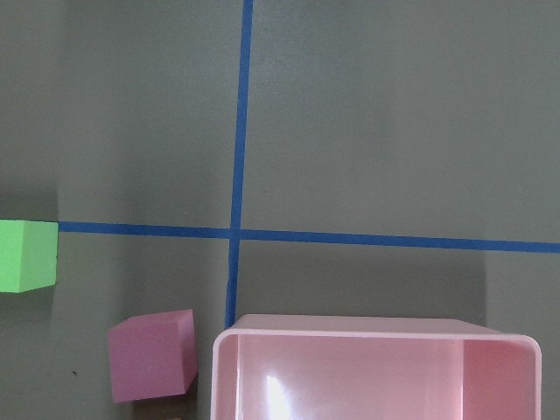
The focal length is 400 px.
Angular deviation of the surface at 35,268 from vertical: 1 degree
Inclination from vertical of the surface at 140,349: 87 degrees
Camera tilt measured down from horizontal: 87 degrees
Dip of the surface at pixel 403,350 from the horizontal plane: 2 degrees
